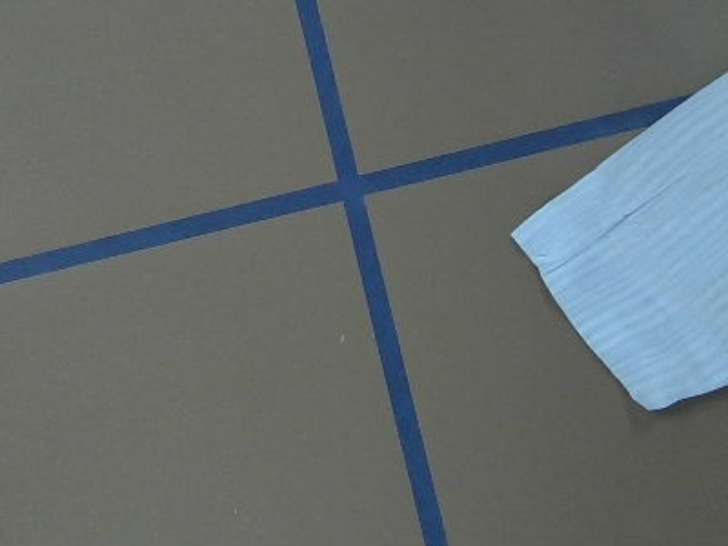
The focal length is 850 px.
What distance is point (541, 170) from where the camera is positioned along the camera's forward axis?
392mm

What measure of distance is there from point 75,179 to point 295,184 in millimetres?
106

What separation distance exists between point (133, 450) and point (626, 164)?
0.855 feet

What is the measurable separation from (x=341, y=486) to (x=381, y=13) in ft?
0.73

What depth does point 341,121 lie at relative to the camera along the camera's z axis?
0.40 m

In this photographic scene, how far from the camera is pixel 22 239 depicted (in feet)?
1.31

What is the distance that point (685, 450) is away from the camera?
38.0 centimetres

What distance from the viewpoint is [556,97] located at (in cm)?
39.4

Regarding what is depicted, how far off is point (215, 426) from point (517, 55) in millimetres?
223

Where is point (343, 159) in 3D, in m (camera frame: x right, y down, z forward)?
(-0.010, -0.054, 0.396)

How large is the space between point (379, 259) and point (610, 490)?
144 mm

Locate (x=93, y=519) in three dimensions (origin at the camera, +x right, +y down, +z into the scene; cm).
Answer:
(-12.2, 11.1, 38.8)

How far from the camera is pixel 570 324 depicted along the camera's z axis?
387 mm

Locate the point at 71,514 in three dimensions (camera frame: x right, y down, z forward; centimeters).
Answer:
(-13.2, 10.9, 38.9)

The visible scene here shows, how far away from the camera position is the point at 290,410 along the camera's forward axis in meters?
0.39

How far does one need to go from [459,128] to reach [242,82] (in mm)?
106

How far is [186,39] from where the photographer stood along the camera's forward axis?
0.40 m

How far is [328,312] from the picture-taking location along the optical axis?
391 mm
